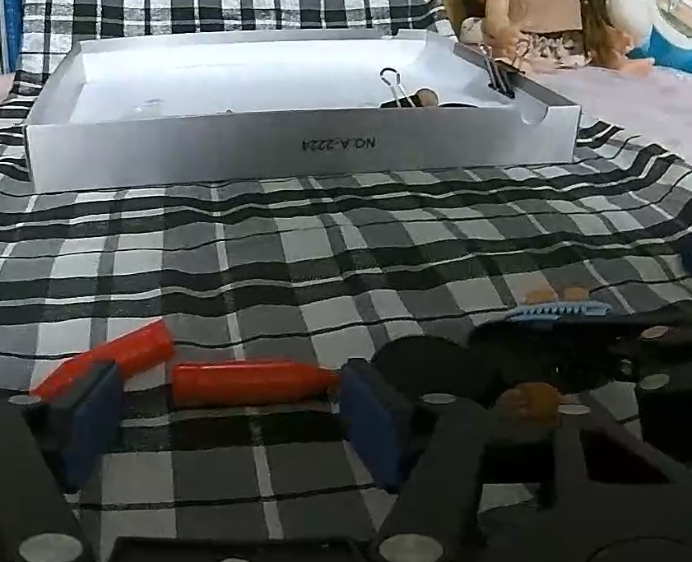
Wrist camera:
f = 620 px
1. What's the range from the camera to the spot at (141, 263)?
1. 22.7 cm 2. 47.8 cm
1
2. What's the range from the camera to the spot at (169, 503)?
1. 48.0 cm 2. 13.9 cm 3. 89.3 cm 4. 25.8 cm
2
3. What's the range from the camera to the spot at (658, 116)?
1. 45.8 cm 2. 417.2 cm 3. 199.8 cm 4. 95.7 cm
1
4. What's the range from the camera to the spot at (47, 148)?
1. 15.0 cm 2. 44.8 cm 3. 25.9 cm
3
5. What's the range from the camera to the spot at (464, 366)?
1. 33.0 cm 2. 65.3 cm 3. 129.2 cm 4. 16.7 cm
4
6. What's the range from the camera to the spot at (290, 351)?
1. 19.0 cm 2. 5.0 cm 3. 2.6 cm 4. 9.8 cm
1
